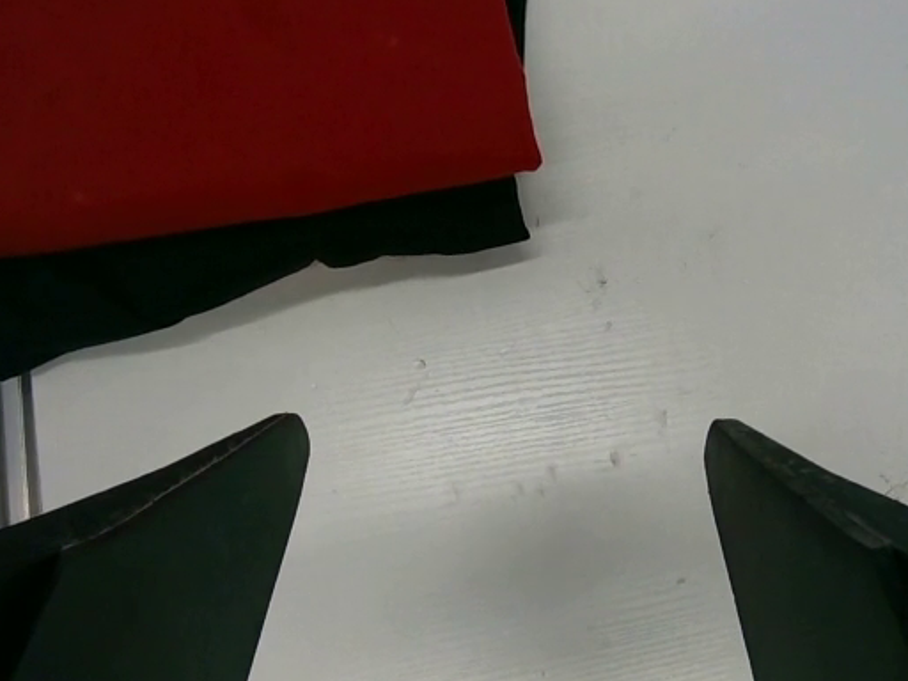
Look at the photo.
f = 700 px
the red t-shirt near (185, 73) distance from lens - 27.4 cm.
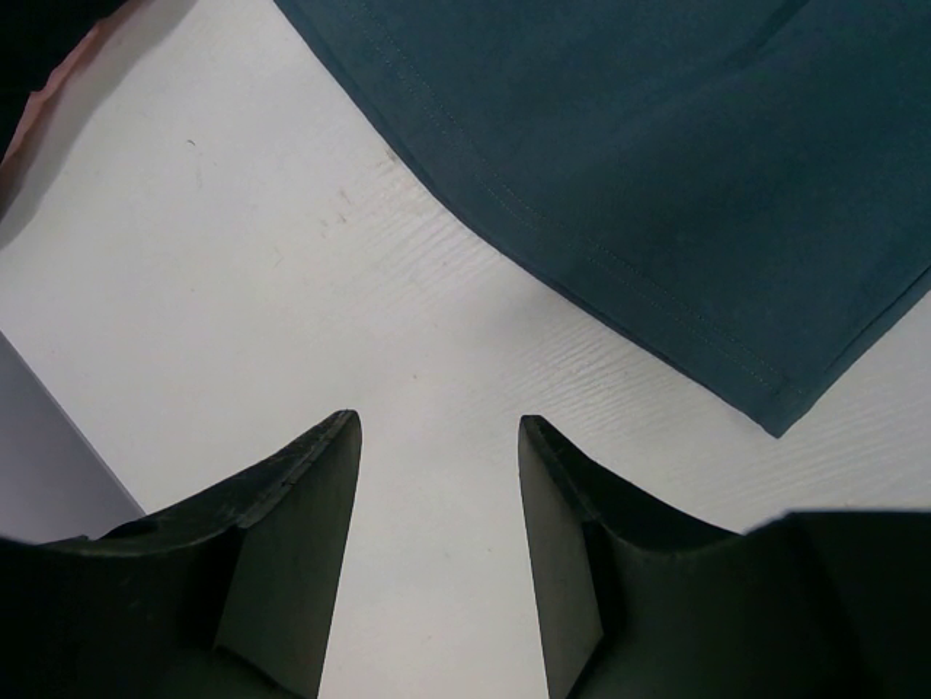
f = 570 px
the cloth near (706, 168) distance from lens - 21.1 cm.
